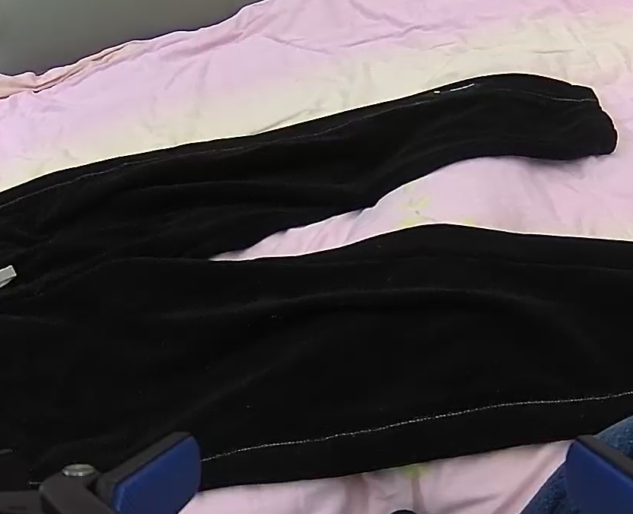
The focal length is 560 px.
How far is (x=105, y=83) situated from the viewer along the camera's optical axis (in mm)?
1025

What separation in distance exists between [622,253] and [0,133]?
1.061 m

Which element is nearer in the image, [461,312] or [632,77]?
[461,312]

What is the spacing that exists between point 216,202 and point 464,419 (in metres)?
0.416

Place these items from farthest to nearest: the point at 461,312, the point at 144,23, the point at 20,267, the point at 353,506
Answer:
the point at 144,23
the point at 20,267
the point at 461,312
the point at 353,506

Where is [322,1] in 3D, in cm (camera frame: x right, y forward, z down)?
(0.2, 104.7, -50.4)

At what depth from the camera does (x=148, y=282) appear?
1.864 ft

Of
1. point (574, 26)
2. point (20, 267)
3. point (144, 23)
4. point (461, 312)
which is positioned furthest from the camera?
point (144, 23)

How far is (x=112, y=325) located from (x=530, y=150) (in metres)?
0.503

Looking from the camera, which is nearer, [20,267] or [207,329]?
[207,329]

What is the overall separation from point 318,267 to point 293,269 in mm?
25

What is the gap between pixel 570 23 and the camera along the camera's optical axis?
86.2 centimetres

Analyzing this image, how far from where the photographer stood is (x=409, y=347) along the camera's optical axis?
1.477 feet

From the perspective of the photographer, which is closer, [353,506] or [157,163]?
[353,506]

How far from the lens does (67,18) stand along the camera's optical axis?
126.6 cm

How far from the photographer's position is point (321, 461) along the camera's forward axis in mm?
398

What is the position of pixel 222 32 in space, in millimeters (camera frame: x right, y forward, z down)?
(-197, 1087, -455)

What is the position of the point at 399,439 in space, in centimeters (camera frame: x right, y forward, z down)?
(5.9, 39.9, 13.3)

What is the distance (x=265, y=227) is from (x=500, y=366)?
317 mm

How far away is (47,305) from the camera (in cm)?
57.8

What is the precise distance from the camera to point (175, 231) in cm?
64.2

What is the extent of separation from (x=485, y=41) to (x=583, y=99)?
0.754ft

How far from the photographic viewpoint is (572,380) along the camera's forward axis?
40.6 cm
